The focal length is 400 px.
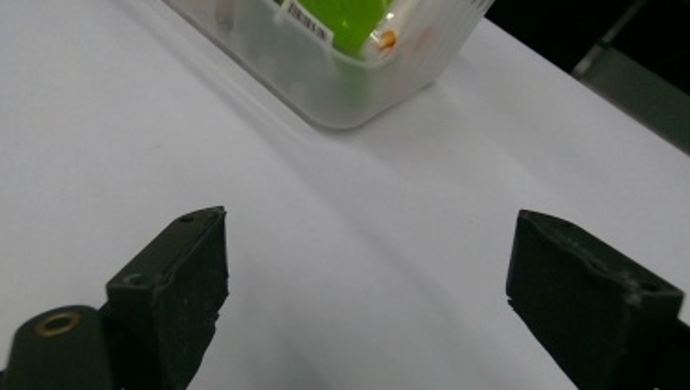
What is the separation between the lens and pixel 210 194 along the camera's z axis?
17.5cm

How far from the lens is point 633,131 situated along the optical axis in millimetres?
347

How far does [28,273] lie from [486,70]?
325 mm

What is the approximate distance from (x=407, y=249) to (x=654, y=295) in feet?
0.420

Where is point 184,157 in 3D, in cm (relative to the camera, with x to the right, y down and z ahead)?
(-7.4, -1.7, 18.3)

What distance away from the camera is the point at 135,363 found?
63mm

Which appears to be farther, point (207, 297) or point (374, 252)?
point (374, 252)

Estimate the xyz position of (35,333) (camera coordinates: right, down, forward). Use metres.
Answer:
(-0.046, 0.021, 0.057)

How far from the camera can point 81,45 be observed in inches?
8.16

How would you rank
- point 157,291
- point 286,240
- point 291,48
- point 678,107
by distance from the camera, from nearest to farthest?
point 157,291
point 286,240
point 291,48
point 678,107

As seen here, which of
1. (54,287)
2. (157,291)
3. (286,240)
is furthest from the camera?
(286,240)

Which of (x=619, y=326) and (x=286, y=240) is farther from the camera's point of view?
(x=286, y=240)

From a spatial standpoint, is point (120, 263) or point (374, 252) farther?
point (374, 252)

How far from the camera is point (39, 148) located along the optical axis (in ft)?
0.533

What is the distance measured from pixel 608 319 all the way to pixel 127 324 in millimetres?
80

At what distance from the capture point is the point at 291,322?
0.494ft

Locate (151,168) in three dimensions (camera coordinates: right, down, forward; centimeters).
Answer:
(-8.5, -1.2, 17.3)

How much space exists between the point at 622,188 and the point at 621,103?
4.688ft

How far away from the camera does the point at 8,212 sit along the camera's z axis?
0.467 ft

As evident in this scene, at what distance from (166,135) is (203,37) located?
0.087 m

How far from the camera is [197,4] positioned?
22.7cm

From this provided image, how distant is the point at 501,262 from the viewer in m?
0.204

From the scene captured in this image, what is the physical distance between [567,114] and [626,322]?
30.6cm
